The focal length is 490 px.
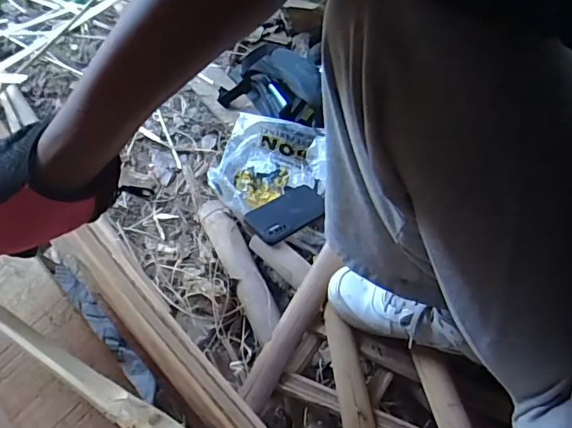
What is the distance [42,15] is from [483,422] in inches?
52.60

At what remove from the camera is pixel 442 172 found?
0.343 meters

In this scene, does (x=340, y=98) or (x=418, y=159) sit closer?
(x=418, y=159)

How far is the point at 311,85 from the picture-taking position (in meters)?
0.952

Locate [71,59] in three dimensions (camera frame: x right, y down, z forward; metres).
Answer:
(-0.513, -0.371, 1.167)

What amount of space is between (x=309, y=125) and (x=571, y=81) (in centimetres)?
69.3

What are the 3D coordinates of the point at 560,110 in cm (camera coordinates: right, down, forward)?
(16.3, -6.2, 29.0)

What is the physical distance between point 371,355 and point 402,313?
0.110 metres

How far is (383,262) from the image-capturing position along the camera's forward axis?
0.526m

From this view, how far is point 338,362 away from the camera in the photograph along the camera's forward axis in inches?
26.85

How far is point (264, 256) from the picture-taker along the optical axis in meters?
0.828

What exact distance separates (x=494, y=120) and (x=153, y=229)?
732mm

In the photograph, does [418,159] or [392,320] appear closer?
[418,159]

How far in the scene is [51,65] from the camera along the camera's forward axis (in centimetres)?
113.3

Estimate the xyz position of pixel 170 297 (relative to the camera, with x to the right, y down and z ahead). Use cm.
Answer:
(-19.3, 13.9, 81.6)

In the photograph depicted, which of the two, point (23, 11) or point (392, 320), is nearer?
point (392, 320)

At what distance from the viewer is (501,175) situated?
329 mm

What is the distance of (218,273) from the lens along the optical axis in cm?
81.1

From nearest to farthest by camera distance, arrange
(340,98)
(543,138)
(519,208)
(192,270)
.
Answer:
1. (543,138)
2. (519,208)
3. (340,98)
4. (192,270)

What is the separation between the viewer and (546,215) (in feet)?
1.084

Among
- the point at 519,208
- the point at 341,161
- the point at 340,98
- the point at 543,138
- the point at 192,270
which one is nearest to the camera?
the point at 543,138

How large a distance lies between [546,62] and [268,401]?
560 mm

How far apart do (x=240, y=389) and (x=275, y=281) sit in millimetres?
209
